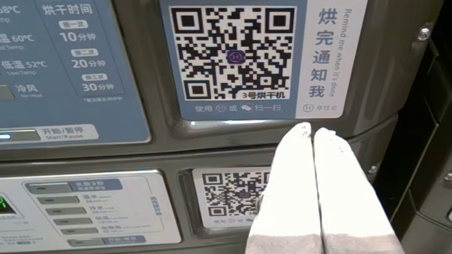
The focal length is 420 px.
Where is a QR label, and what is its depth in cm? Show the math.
Location: (231, 40)
Opposite edges: (176, 53), (293, 53)
Size in pixels = 293 - 176 = 117 px
Physical size ~ 6.5 cm
Distance = focal length * physical size / size in pixels = 420 * 6.5 / 117 = 23.3 cm
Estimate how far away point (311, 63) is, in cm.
24.5
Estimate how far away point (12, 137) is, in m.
0.253
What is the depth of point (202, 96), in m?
0.252
